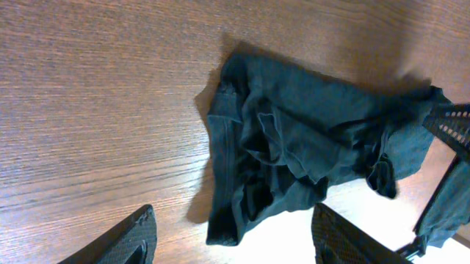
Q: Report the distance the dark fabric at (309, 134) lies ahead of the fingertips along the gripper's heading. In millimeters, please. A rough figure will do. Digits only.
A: 142
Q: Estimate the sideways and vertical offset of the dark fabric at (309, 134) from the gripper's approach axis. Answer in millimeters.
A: right by 74, down by 34
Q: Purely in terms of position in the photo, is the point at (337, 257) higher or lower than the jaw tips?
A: lower
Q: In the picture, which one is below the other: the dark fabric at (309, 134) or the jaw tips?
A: the jaw tips
